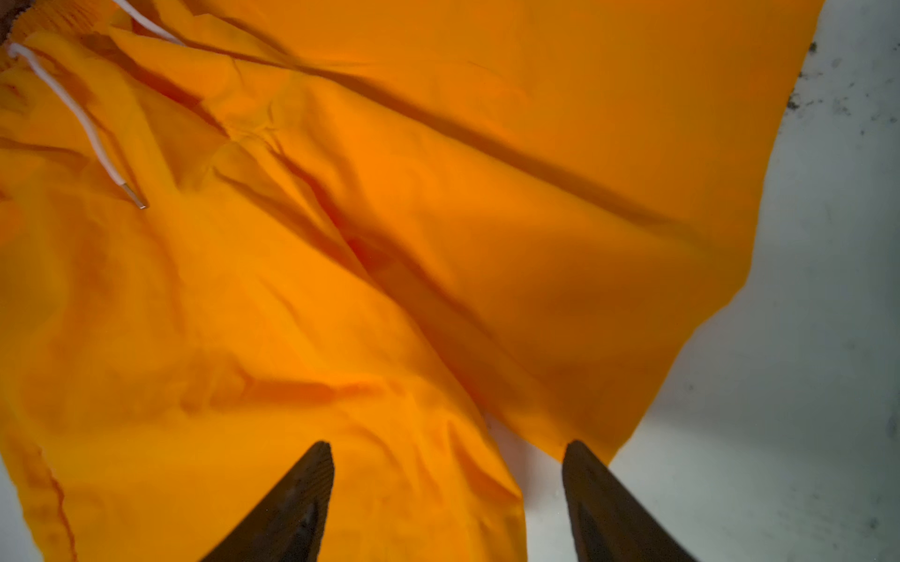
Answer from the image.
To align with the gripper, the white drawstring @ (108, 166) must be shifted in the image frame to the right.
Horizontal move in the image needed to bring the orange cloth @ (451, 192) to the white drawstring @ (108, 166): left.
